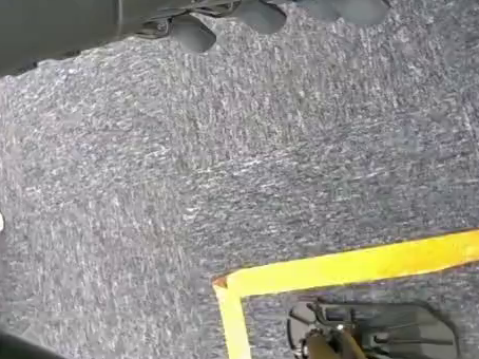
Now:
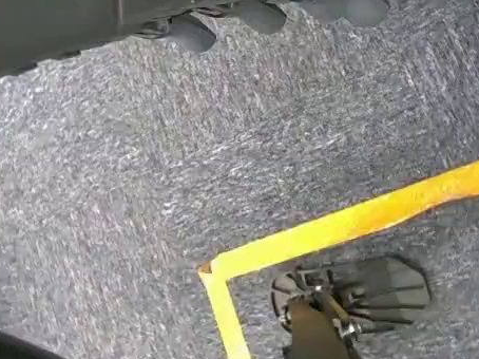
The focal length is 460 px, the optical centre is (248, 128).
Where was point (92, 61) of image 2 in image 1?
[130, 51]
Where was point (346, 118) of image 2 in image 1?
[392, 153]
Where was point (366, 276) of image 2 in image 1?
[392, 321]
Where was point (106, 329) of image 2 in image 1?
[110, 324]
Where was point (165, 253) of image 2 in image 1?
[180, 259]
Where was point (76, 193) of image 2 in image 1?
[97, 182]
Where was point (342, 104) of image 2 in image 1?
[390, 137]
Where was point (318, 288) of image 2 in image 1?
[339, 327]
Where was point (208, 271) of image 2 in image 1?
[223, 285]
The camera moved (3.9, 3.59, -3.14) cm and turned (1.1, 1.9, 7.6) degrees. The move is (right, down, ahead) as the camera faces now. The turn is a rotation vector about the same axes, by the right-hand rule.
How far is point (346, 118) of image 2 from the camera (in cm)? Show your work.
Same point in image 1: (392, 153)
Lens distortion: small
Without the rotation = (392, 153) rotated by (-1.1, -1.9, -7.6) degrees = (378, 143)
Shift in x = 378 - 346 = 32 px
Pixels from centre = 378 - 248 = 130 px
Depth = (focal length * move right - pixels from centre * move ahead) / shift = (460 * 3.9 - 130 * (-3.14)) / 32 = (1794 - (-408.2)) / 32 = 2202.2 / 32 = 68.8 cm
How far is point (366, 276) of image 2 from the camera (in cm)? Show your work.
Same point in image 1: (392, 321)
Lens distortion: small
Without the rotation = (392, 321) rotated by (-1.1, -1.9, -7.6) degrees = (401, 310)
Shift in x = 401 - 366 = 35 px
Pixels from centre = 401 - 248 = 153 px
Depth = (focal length * move right - pixels from centre * move ahead) / shift = (460 * 3.9 - 153 * (-3.14)) / 35 = (1794 - (-480.42)) / 35 = 2274.42 / 35 = 65.0 cm
